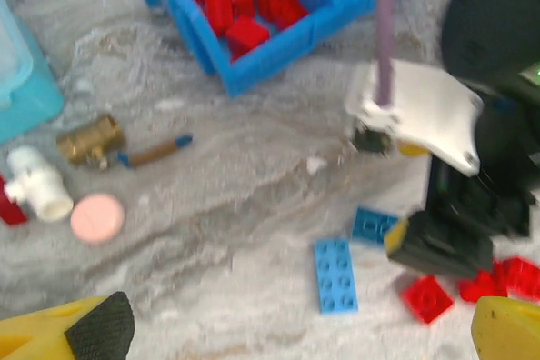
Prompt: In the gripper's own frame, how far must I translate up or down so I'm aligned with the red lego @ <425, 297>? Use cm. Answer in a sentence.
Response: The gripper's vertical error to the red lego @ <425, 297>, expressed in its own frame, is 15.1 cm down.

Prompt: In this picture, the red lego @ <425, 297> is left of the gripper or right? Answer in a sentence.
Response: To bring the tool in line with the red lego @ <425, 297>, nudge it right.

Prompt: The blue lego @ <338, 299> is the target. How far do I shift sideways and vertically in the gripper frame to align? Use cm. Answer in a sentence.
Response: To line the gripper up with the blue lego @ <338, 299> in its own frame, it should move 3.6 cm right and 15.3 cm down.

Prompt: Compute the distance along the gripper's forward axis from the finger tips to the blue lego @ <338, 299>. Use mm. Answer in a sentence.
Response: Depth-wise, along the approach, the blue lego @ <338, 299> lies in front of the fingers by 166 mm.

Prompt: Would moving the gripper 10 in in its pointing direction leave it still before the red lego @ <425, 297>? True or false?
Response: false

